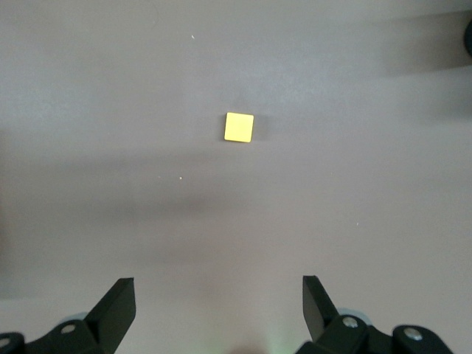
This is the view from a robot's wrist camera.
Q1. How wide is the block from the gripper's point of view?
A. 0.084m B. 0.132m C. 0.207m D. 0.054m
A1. D. 0.054m

